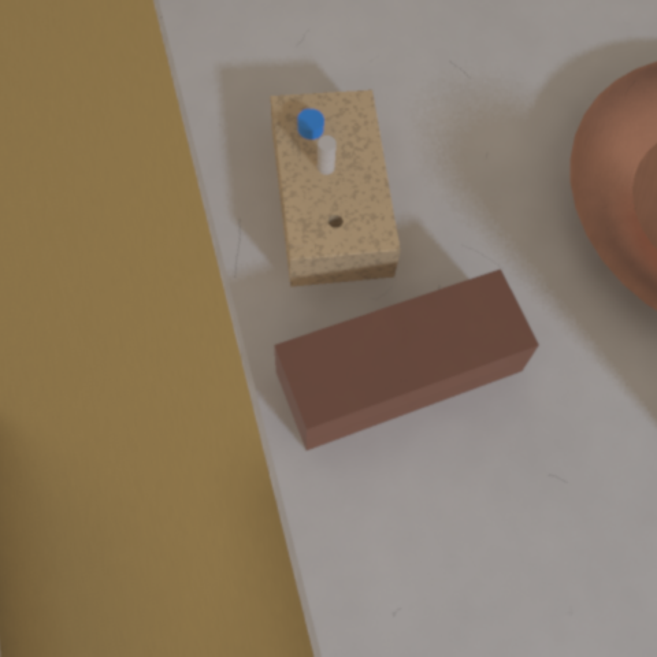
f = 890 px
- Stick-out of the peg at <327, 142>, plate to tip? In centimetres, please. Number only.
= 2
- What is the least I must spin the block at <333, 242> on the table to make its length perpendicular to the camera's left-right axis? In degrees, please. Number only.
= 11
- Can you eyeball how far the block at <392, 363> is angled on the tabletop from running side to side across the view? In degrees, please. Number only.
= 21
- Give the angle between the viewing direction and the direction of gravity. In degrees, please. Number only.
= 23
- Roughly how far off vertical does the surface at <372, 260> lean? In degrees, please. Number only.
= 0
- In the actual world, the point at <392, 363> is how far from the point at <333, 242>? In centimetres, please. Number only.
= 6
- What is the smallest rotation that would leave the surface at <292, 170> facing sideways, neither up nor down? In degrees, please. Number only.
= 90
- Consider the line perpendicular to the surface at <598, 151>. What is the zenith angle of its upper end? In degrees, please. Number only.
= 22
